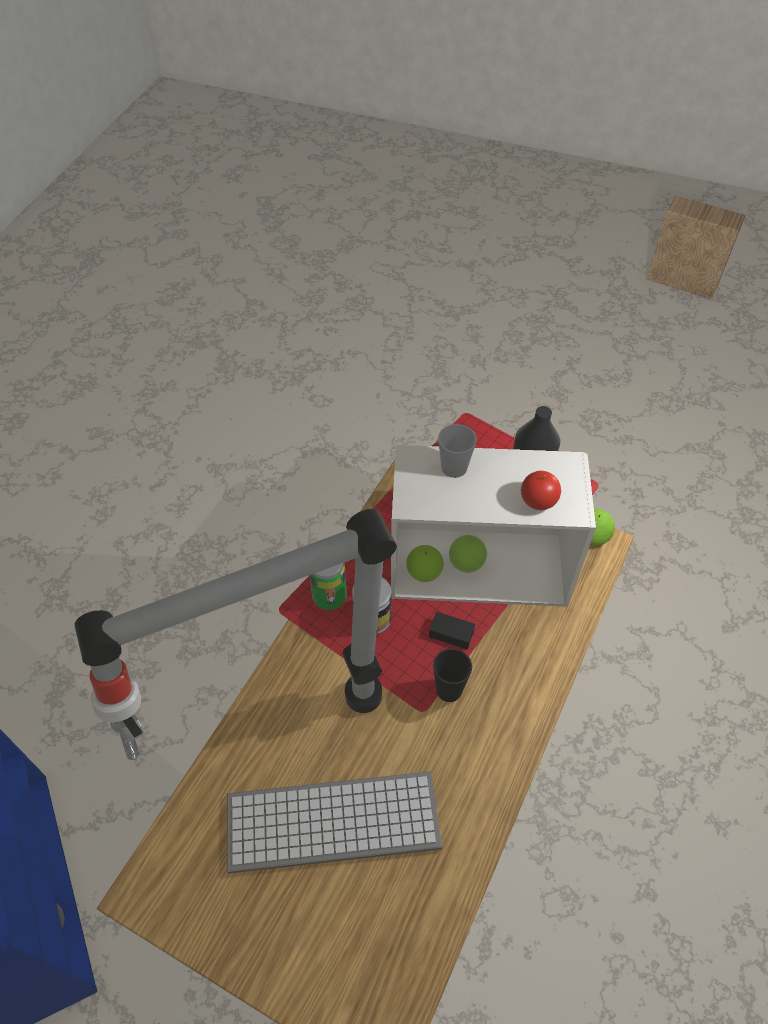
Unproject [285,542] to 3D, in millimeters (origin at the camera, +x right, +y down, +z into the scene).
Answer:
(-315, 98, 2707)

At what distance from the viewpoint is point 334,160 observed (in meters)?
3.982

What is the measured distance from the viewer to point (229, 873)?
4.594ft

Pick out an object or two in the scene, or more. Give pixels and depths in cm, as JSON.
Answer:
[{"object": "cup", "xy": [451, 671], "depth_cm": 158.3}, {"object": "keyboard", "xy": [331, 822], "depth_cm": 143.4}]

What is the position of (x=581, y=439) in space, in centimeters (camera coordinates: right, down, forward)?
(69.2, -25.4, 296.3)

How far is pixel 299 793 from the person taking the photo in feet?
4.800

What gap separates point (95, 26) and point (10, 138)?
30.00 inches

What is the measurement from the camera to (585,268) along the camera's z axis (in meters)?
3.514

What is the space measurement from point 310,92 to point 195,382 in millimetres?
1979

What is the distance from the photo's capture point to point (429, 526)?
5.868 feet

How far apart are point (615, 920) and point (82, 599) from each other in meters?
1.735

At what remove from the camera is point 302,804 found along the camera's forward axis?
1.452m

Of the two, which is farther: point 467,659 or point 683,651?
point 683,651

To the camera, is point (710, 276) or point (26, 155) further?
point (26, 155)

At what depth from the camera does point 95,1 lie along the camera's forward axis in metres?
3.824

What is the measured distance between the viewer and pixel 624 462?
2901 millimetres

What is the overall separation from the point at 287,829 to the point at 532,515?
683mm

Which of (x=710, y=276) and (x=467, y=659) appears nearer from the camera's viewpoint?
(x=467, y=659)
